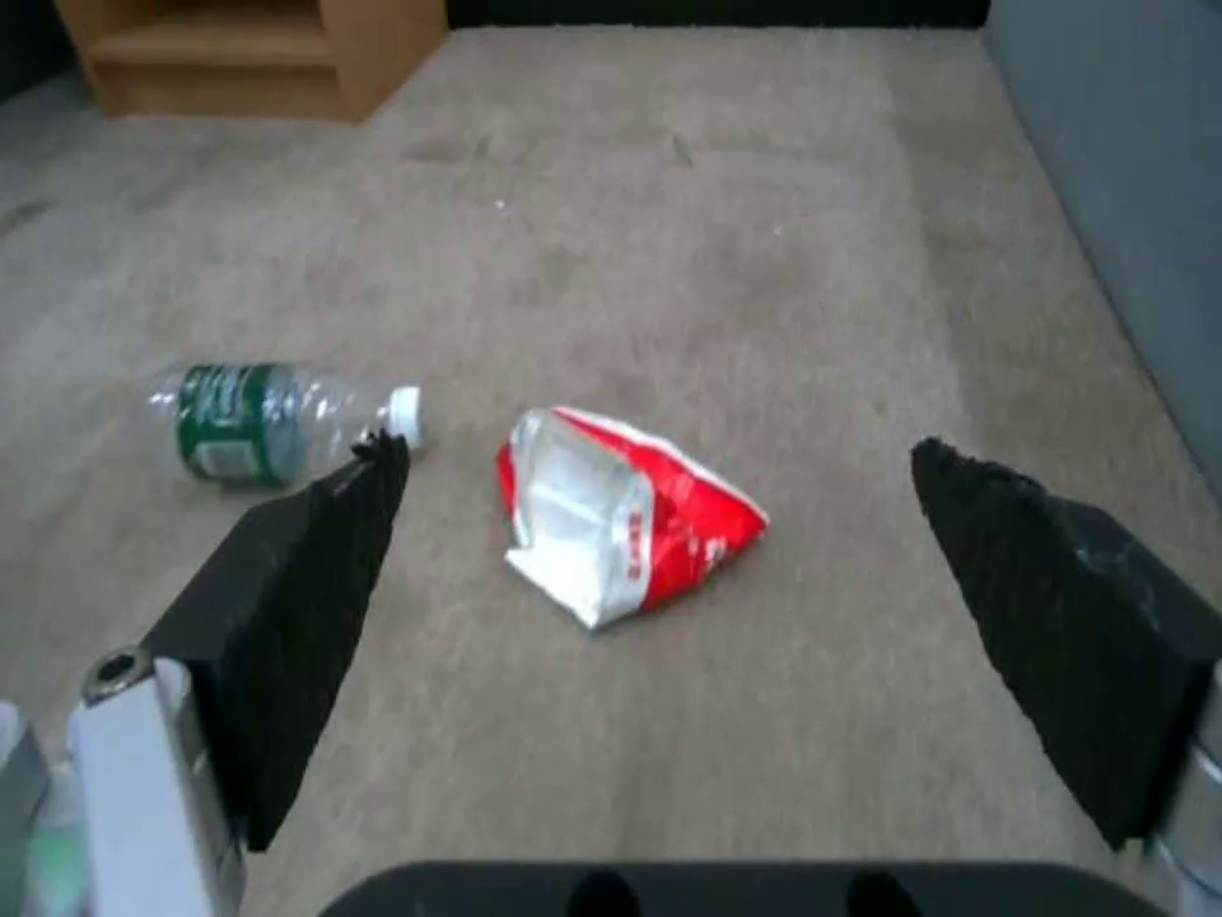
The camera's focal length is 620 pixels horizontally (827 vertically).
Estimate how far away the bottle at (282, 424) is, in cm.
37.9
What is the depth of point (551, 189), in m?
0.670
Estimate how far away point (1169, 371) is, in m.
0.415
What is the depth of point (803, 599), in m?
0.347
